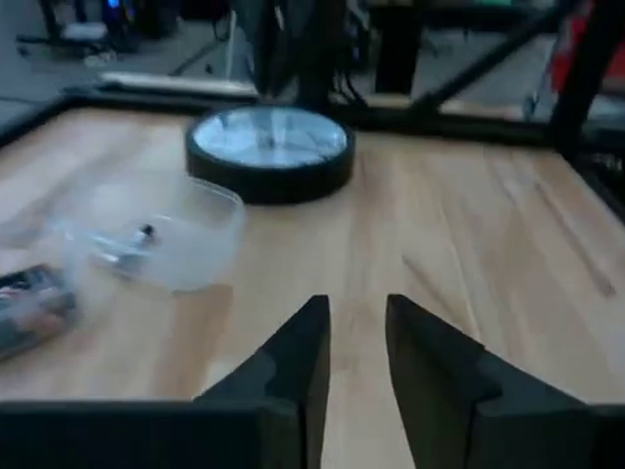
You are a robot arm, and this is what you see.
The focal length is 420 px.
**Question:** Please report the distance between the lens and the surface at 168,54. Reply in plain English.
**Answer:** The distance between the lens and the surface at 168,54 is 356.9 centimeters.

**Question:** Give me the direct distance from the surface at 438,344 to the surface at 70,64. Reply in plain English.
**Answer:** The 3D distance between the surface at 438,344 and the surface at 70,64 comes to 404.7 centimeters.

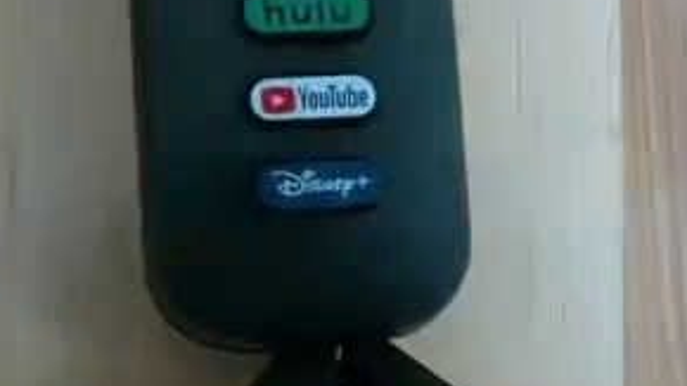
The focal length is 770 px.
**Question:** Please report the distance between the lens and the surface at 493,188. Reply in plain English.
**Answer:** The distance between the lens and the surface at 493,188 is 12.7 centimeters.

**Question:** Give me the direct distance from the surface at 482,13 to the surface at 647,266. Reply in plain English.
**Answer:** The 3D distance between the surface at 482,13 and the surface at 647,266 comes to 5.0 centimeters.

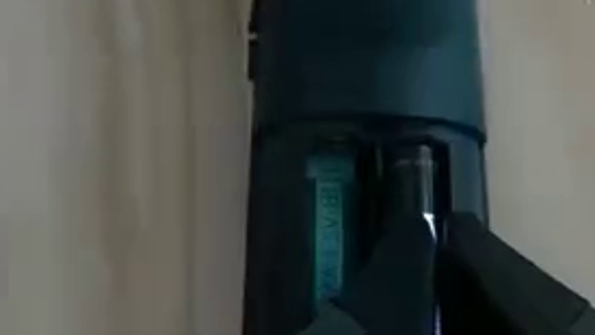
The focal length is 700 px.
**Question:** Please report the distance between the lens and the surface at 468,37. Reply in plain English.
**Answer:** The distance between the lens and the surface at 468,37 is 12.5 centimeters.

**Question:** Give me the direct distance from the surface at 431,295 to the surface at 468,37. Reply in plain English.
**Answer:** The 3D distance between the surface at 431,295 and the surface at 468,37 comes to 6.2 centimeters.

